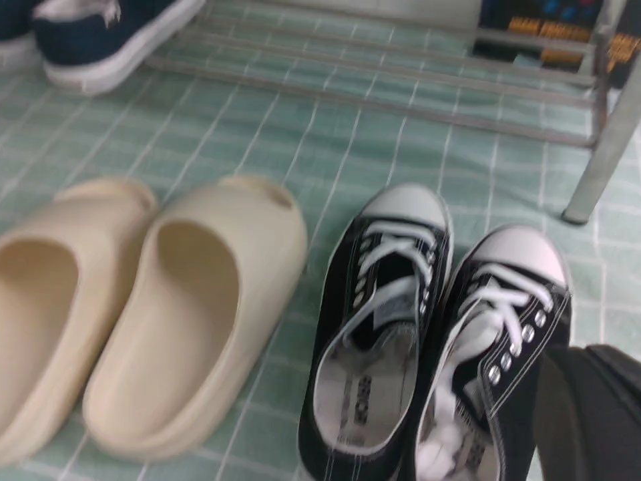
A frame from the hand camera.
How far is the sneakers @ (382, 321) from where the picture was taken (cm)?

about 39.0 cm

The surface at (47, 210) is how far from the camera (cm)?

about 46.1 cm

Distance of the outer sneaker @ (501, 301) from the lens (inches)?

about 15.8 in

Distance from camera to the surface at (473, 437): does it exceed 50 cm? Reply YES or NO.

NO

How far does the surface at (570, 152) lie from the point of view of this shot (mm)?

about 604 mm

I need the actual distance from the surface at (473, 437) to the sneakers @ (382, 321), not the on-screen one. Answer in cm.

about 8.8 cm

